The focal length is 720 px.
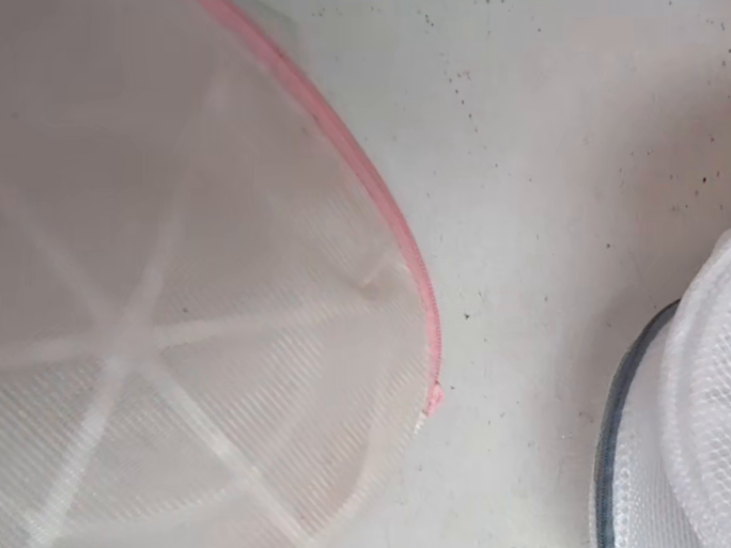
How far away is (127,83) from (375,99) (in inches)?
4.06

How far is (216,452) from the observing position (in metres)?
0.186

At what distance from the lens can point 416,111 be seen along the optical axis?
271mm

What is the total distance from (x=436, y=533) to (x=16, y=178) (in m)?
0.163

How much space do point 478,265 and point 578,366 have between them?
0.187ft

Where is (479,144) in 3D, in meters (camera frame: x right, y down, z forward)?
(0.045, -0.044, 0.276)

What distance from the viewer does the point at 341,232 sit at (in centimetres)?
20.3

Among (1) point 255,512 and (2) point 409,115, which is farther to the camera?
(2) point 409,115

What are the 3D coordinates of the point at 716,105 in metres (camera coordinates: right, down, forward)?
(0.158, -0.072, 0.311)

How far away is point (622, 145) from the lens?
0.294 m

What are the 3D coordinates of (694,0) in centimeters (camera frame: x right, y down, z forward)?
(14.5, -11.2, 31.2)

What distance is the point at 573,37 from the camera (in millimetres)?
292

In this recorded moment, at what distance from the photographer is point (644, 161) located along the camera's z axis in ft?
0.972

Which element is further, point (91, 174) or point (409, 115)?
point (409, 115)

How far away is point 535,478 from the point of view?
268mm

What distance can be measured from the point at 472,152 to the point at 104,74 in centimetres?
13.4

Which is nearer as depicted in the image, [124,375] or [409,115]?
[124,375]

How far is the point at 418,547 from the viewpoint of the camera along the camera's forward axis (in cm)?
25.3

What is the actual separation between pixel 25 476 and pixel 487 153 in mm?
179

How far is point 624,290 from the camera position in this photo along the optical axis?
0.944 ft

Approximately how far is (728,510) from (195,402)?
0.168 m
